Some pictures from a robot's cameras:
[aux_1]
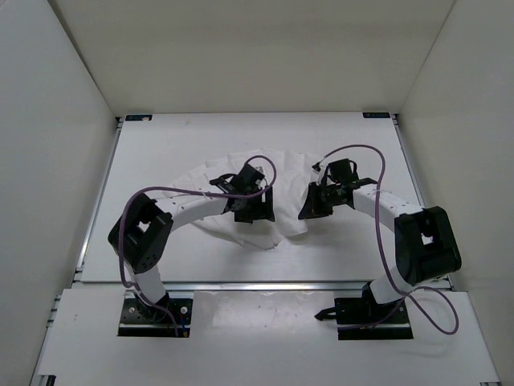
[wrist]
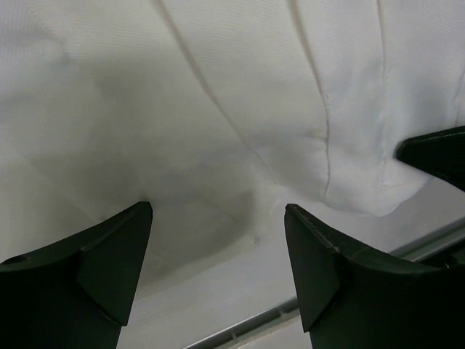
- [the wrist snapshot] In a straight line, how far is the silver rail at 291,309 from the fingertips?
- About 21.2cm
